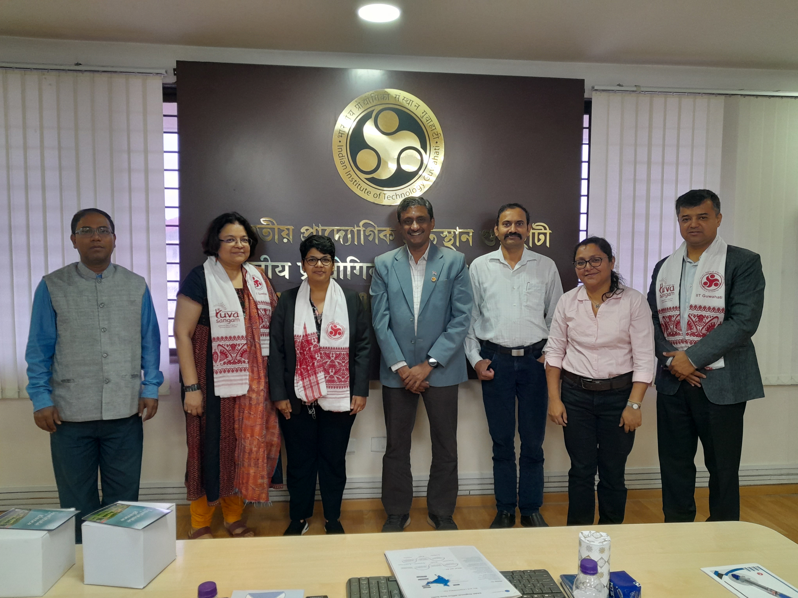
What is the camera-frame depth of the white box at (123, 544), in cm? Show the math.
Opposite edges: (82, 544), (175, 544)
True size across the line of sight ≈ 20.7 cm
Size in the image = 175 − 82 = 93 px
Focal length ≈ 620 px
Distance from the camera = focal length × true size ÷ size in the image = 620 × 20.7 ÷ 93 = 138.0 cm
